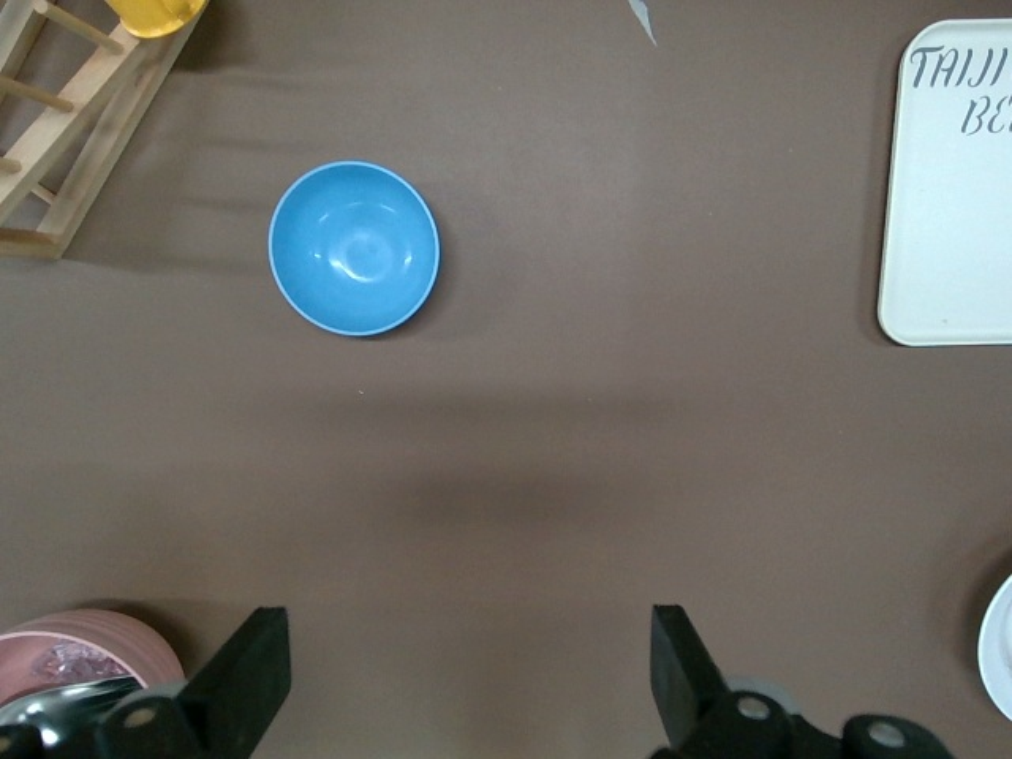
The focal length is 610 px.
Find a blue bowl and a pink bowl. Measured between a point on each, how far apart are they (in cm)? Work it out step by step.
Blue bowl: at (353, 244), depth ~ 52.1 cm
Pink bowl: at (114, 633), depth ~ 54.2 cm
Gap across the image ~ 40.6 cm
Depth gap = 54.2 - 52.1 = 2.1 cm
Straight-line distance = sqrt(gap across the image**2 + depth gap**2) = sqrt(40.6**2 + 2.1**2) = 40.7 cm
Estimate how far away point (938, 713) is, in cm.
62.0
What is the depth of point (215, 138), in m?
0.52
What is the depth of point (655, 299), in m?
0.54
